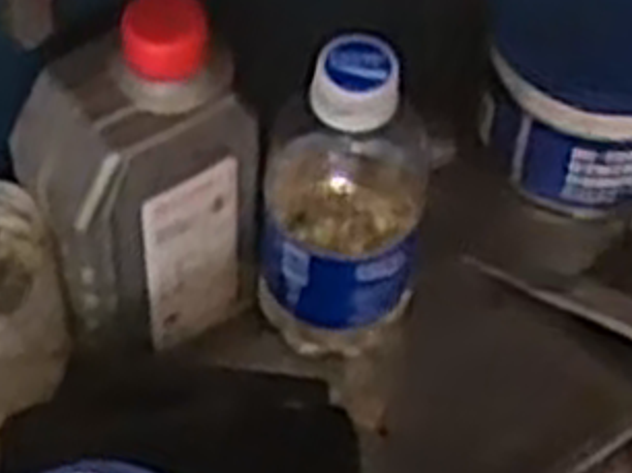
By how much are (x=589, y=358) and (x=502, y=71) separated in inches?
4.92

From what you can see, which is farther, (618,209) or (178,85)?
(618,209)

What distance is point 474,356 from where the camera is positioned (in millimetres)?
704

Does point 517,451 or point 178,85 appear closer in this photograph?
point 178,85

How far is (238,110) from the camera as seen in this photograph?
589 millimetres

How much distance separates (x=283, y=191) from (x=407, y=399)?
0.101 meters

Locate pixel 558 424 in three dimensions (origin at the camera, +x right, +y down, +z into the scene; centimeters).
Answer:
(10.0, 7.7, 68.7)

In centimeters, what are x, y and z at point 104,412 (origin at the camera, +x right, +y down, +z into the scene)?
(-8.3, 6.9, 64.5)

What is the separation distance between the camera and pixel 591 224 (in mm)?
735

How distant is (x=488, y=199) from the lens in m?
0.741

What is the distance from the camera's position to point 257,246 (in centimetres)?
66.3

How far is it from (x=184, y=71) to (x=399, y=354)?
18.3 centimetres

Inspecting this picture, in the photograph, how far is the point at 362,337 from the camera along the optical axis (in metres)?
0.696

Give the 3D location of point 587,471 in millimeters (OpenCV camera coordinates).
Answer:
(108, 94, 664)

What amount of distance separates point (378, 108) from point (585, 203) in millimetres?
180

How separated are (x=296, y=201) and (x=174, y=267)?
0.067 meters

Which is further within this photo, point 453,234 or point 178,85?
point 453,234

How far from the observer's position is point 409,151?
0.657 meters

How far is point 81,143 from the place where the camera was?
1.899 feet

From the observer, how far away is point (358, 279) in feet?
2.114

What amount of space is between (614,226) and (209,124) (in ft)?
0.745
